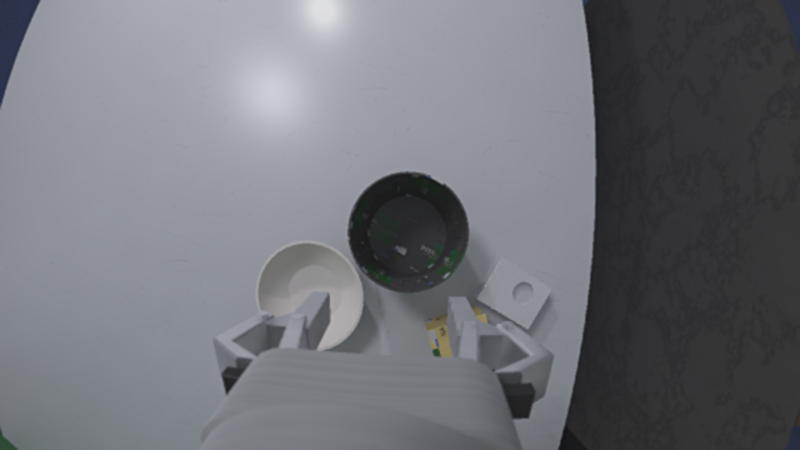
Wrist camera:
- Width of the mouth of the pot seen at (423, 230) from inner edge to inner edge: 10.7 centimetres
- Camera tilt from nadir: 3 degrees
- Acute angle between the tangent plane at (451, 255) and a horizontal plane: 82 degrees
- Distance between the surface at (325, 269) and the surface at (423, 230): 11.8 centimetres
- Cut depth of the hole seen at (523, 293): 0.7 centimetres
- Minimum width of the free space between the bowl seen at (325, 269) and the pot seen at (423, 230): 1.3 centimetres
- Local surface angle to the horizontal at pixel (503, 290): 0 degrees
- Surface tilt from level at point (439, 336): 0 degrees
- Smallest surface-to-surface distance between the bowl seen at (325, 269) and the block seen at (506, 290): 12.1 centimetres
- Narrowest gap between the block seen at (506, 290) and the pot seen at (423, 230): 4.9 centimetres
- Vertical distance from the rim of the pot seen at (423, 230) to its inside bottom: 7.8 centimetres
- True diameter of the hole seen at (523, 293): 2.5 centimetres
